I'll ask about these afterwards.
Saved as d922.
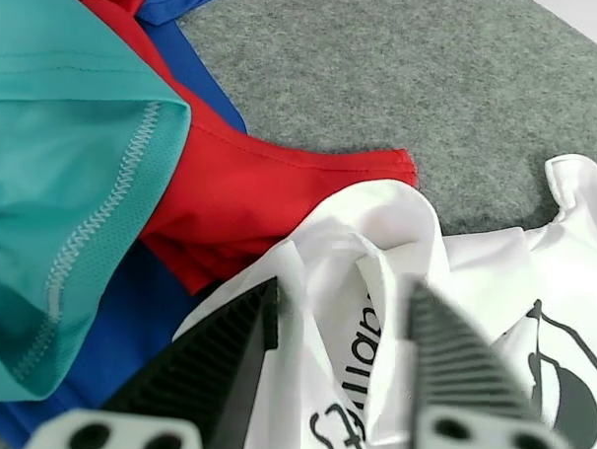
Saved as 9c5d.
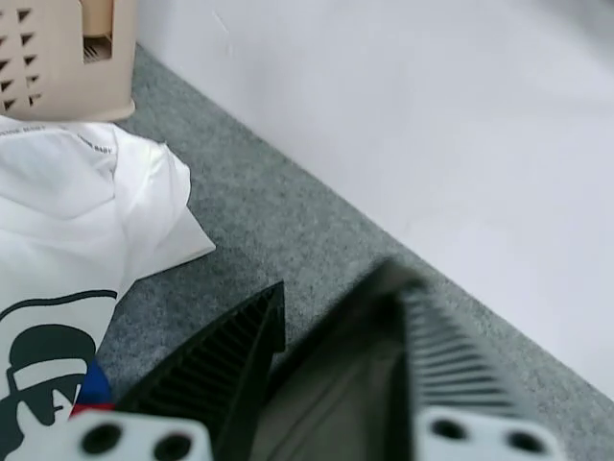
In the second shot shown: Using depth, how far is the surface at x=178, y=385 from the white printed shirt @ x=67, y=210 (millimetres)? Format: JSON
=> {"estimate_mm": 206}
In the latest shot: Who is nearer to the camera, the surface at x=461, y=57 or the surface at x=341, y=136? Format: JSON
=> {"estimate": "surface at x=461, y=57"}
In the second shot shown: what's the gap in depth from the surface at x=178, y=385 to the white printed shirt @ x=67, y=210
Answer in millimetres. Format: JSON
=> {"estimate_mm": 169}
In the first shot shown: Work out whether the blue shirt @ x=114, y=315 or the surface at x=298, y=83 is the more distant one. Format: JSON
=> {"estimate": "surface at x=298, y=83"}
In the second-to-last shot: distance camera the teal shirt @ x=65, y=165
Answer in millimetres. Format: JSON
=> {"estimate_mm": 149}
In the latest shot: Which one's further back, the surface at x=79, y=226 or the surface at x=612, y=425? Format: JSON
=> {"estimate": "surface at x=612, y=425"}
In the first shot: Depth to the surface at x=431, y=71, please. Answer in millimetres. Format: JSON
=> {"estimate_mm": 263}
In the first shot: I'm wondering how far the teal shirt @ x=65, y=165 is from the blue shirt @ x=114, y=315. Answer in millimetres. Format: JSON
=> {"estimate_mm": 57}
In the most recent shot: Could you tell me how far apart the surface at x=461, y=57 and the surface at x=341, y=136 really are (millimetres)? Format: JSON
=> {"estimate_mm": 110}
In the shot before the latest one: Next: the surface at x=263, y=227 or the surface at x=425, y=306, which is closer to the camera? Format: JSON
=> {"estimate": "surface at x=425, y=306"}
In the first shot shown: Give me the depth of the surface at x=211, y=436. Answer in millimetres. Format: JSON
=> {"estimate_mm": 77}
